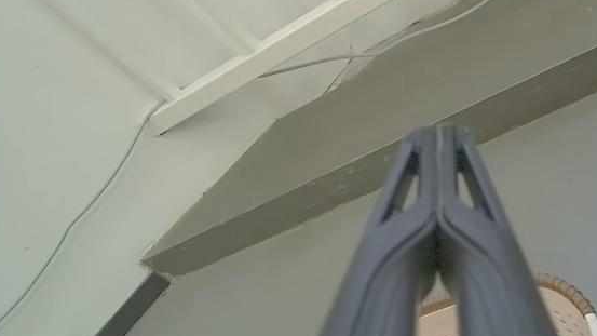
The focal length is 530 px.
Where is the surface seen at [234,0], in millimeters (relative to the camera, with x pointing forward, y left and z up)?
(1089, 127, 338)

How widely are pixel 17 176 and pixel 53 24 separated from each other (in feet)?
0.84

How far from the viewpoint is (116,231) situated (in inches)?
42.39

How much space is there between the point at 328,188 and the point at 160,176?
35.9 centimetres

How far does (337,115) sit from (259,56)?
178 mm

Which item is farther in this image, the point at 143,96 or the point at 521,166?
the point at 143,96

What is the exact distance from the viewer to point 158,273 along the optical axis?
1.14 meters

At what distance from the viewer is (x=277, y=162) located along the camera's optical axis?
1004mm

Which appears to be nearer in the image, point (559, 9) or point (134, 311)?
point (559, 9)

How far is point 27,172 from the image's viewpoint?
3.235 feet

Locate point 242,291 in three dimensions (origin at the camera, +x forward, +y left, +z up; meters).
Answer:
(0.961, 0.087, -0.203)

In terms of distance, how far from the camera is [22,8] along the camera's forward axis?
91.1 cm

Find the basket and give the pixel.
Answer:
(558, 316)

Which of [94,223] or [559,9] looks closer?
[559,9]

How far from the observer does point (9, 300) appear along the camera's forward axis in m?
1.03

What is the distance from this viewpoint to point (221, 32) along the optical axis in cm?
88.1

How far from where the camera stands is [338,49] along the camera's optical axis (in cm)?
107.7

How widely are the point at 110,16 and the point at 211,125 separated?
0.27 metres
